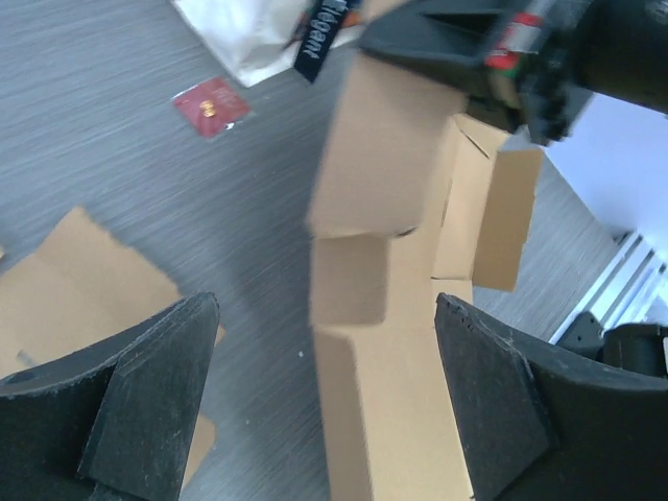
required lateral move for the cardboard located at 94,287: left
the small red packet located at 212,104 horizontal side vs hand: left
